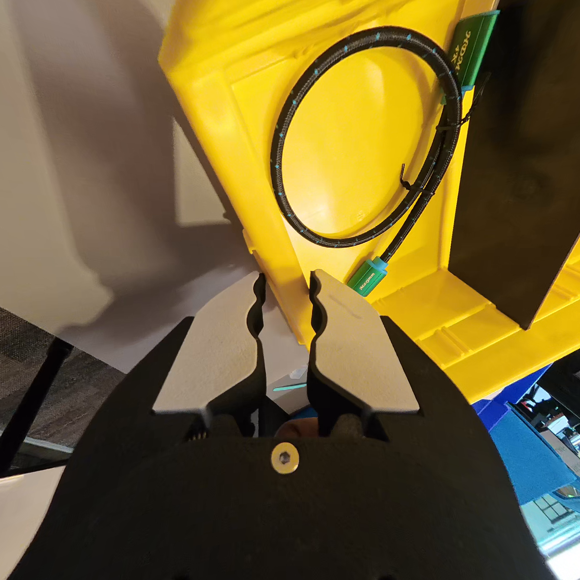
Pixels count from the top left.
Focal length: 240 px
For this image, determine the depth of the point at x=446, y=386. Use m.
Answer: 0.068
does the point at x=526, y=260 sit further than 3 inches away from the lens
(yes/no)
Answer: yes
